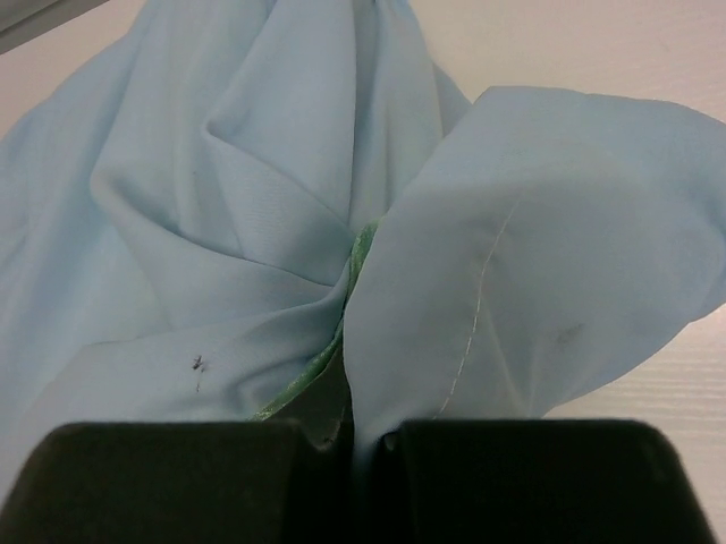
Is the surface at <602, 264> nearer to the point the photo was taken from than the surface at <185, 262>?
yes
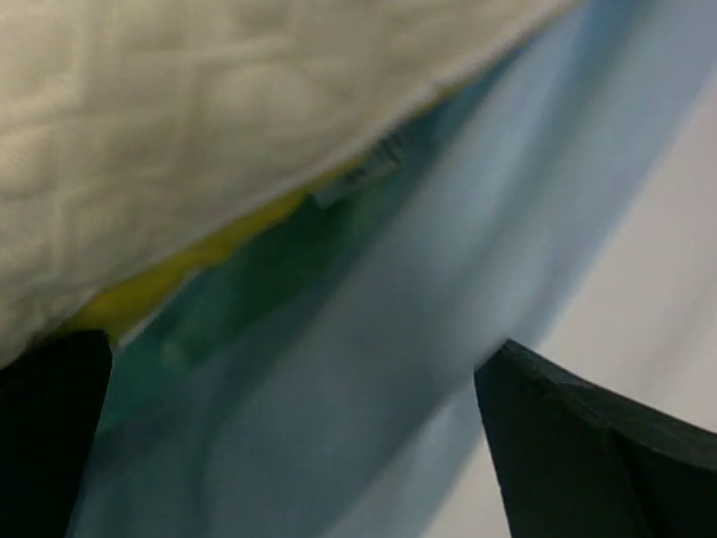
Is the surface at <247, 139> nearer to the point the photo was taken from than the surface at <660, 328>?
yes
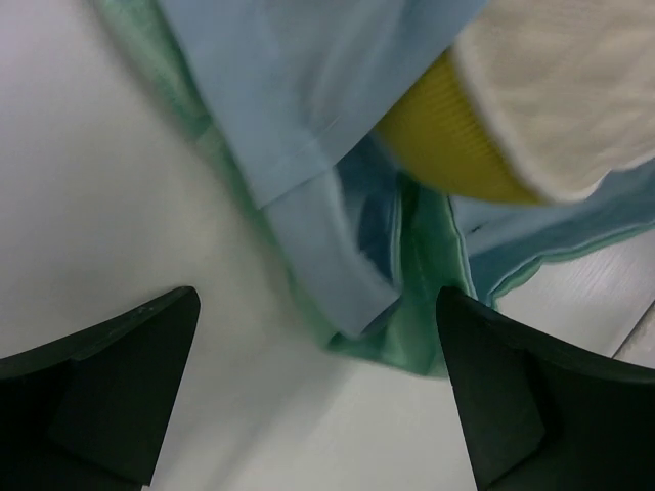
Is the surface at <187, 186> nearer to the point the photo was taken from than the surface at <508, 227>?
yes
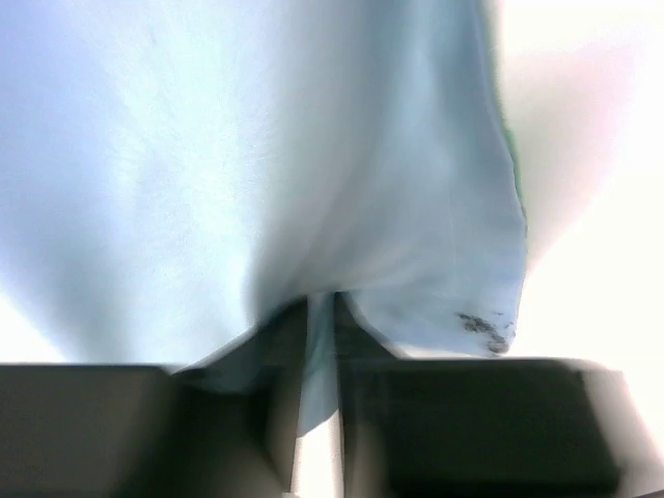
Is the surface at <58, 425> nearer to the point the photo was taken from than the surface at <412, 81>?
yes
